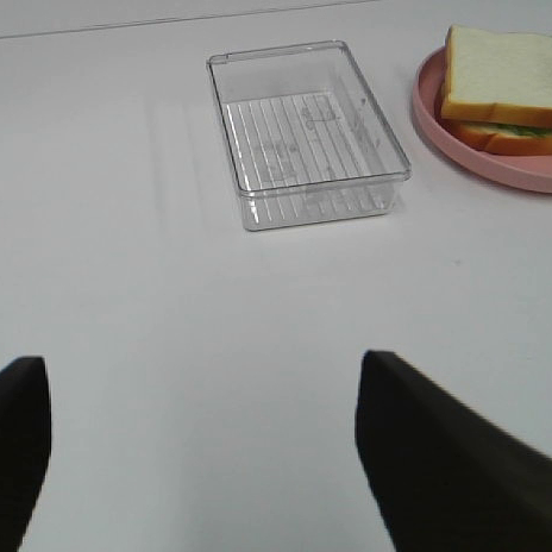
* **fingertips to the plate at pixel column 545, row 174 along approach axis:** 351 millimeters
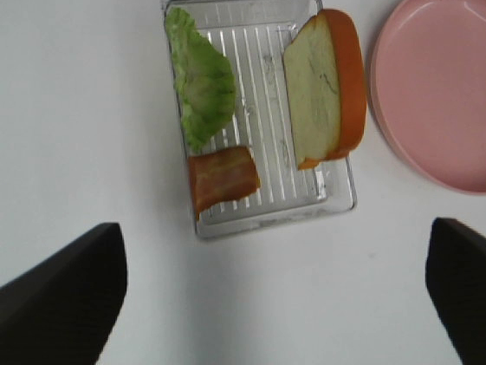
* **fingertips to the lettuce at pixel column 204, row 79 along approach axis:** 269 millimeters
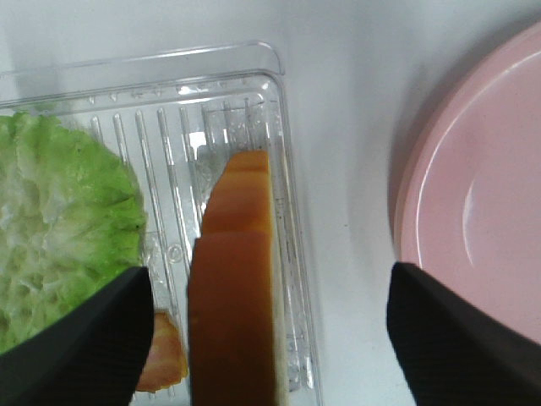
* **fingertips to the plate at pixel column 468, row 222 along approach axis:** 97 millimeters
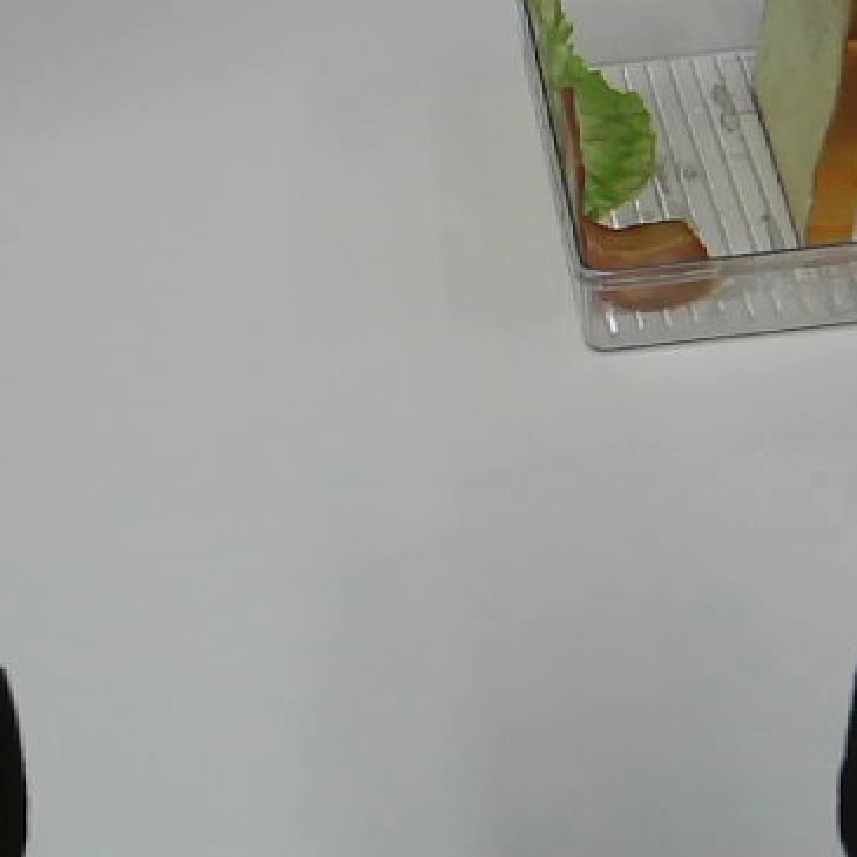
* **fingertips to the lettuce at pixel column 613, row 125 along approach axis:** 431 millimeters
